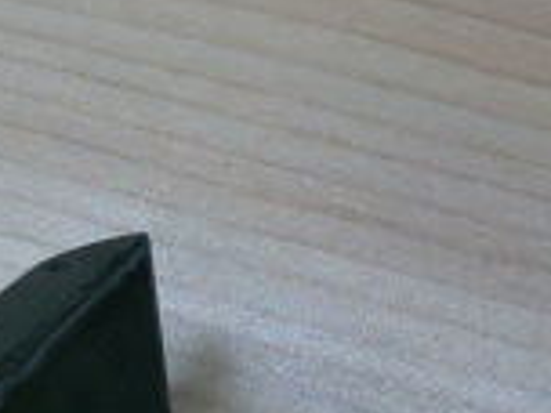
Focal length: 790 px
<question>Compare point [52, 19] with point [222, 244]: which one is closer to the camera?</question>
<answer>point [222, 244]</answer>
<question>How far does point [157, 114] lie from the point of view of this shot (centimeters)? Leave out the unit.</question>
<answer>12.7</answer>
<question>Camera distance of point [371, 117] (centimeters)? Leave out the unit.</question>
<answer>11.9</answer>
